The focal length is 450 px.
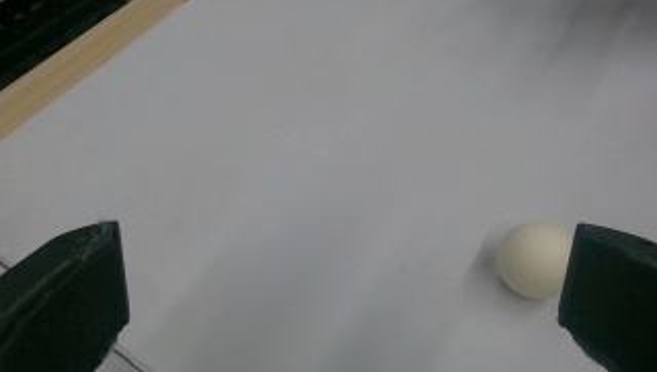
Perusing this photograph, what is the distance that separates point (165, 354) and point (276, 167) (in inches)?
5.73

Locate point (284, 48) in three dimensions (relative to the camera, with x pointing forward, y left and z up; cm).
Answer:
(41.6, 4.1, 12.7)

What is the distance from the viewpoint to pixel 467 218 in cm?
28.3

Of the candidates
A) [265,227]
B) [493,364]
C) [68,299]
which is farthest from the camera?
[265,227]

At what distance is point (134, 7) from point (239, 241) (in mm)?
399

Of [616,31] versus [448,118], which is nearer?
[448,118]

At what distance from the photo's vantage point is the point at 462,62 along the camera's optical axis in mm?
383

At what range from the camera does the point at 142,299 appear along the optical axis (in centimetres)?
26.2

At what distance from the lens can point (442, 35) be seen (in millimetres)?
409

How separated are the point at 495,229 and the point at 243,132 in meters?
0.20

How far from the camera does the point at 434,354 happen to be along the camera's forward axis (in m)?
0.23

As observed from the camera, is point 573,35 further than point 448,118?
Yes

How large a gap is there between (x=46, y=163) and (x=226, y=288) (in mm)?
199

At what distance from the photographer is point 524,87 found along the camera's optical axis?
35.8cm

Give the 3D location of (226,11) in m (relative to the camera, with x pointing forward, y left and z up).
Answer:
(0.467, 0.106, 0.181)

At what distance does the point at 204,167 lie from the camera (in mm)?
327

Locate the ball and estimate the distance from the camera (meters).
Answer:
(534, 259), 0.224 meters

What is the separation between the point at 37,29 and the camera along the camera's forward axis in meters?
1.83
